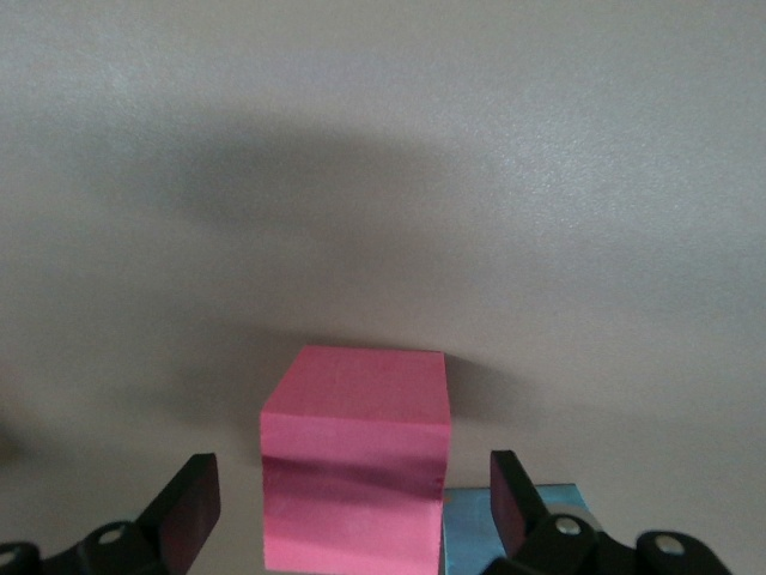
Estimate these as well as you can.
the red block at 356,461 depth: 144 mm
